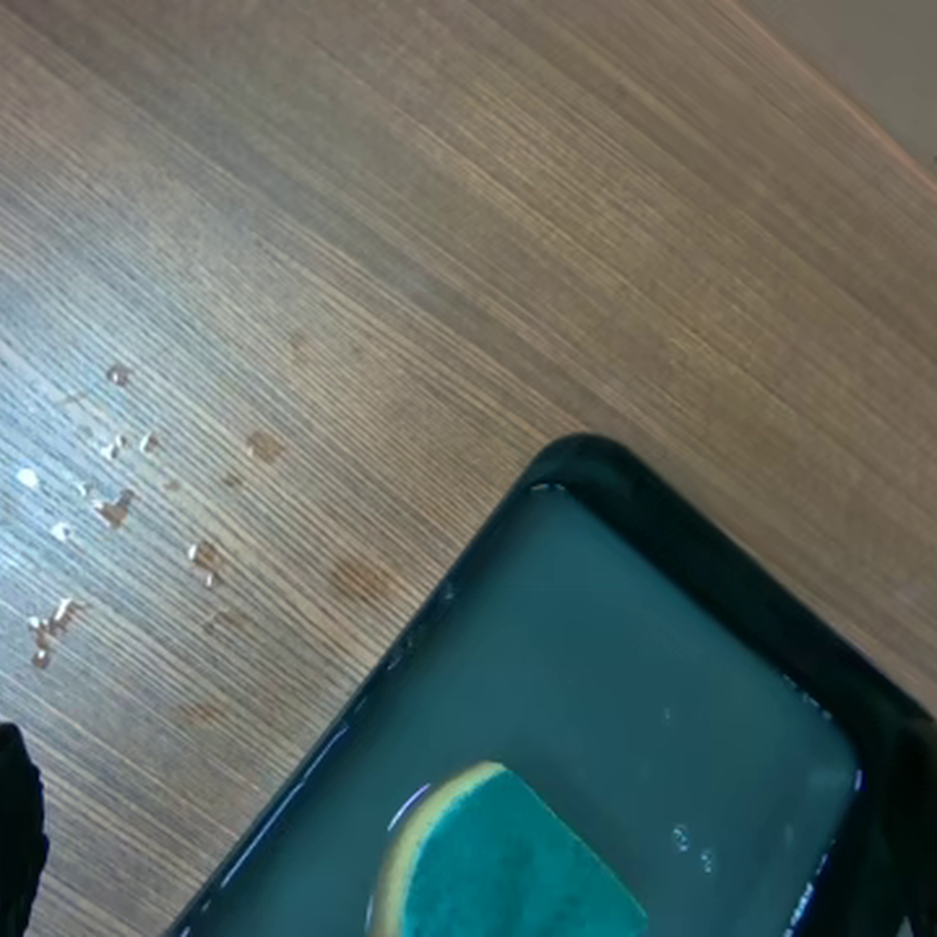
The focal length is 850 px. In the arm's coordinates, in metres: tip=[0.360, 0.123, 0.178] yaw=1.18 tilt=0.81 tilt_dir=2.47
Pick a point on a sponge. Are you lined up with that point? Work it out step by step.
Sponge: pixel (501, 860)
Going straight down, the gripper lands at: (296, 749)
Error right in the picture ≈ 0.058 m
Error up in the picture ≈ -0.030 m
Picture right, in the arm's axes = (cos(yaw), sin(yaw)) = (cos(1.18), sin(1.18)) = (0.381, 0.925)
Picture up, in the arm's axes = (-sin(yaw), cos(yaw)) = (-0.925, 0.381)
Move = error right × picture right + error up × picture up = 0.058 × (0.381, 0.925) + (-0.030) × (-0.925, 0.381) = (0.050, 0.042) m
New position = tip + move = (0.360, 0.123) + (0.050, 0.042) = (0.410, 0.165) m
Distance to move = √(0.050² + 0.042²) = 0.065 m
Lined up (within 0.02 m)? 0.065 ≥ 0.02, so no
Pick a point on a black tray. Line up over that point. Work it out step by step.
Black tray: pixel (672, 521)
Going straight down, the gripper lands at: (296, 749)
Error right in the picture ≈ 0.128 m
Error up in the picture ≈ 0.079 m
Picture right, in the arm's axes = (cos(yaw), sin(yaw)) = (cos(1.18), sin(1.18)) = (0.381, 0.925)
Picture up, in the arm's axes = (-sin(yaw), cos(yaw)) = (-0.925, 0.381)
Move = error right × picture right + error up × picture up = 0.128 × (0.381, 0.925) + 0.079 × (-0.925, 0.381) = (-0.024, 0.148) m
New position = tip + move = (0.360, 0.123) + (-0.024, 0.148) = (0.336, 0.271) m
Distance to move = √((-0.024)² + 0.148²) = 0.150 m
Lined up before moving (within 0.02 m)? 0.150 ≥ 0.02, so no
